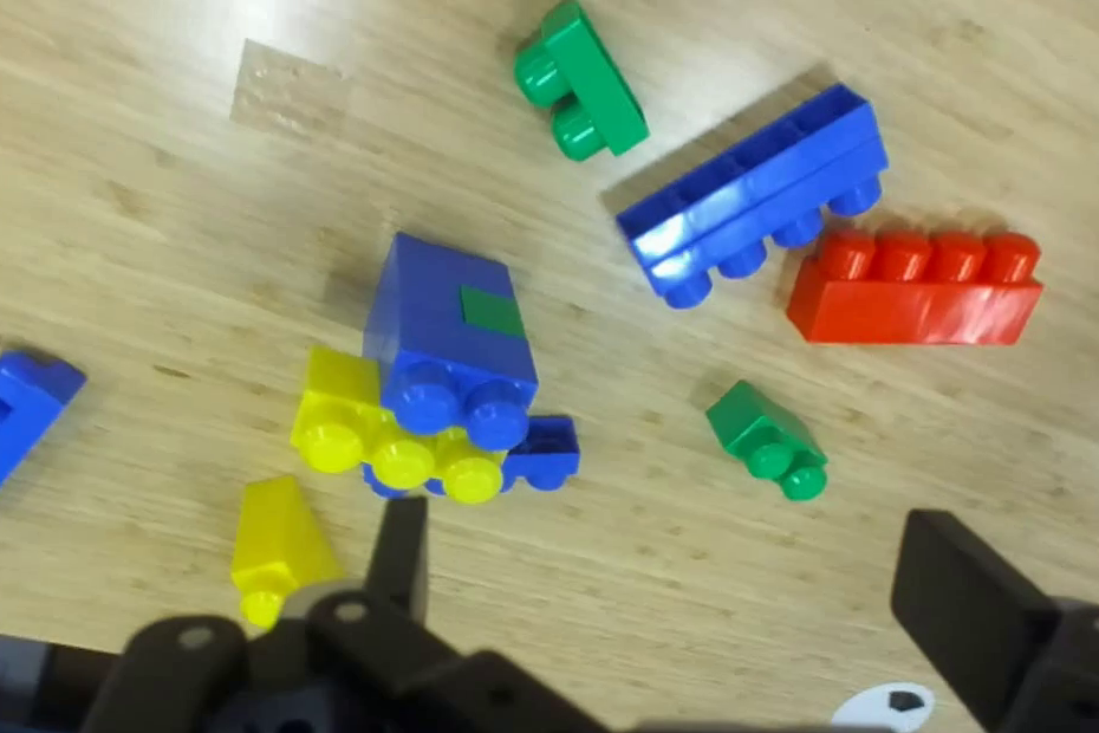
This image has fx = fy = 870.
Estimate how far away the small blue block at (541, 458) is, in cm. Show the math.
Physical span ≈ 4.4 cm
Endpoints: (541, 416), (541, 490)
Span in pixels = 490 - 416 = 74 px
Distance = focal length * physical span / span in pixels = 870 * 4.4 / 74 = 51.7 cm
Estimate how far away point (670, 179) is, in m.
0.447
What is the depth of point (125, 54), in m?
0.379
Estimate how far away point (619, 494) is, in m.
0.567
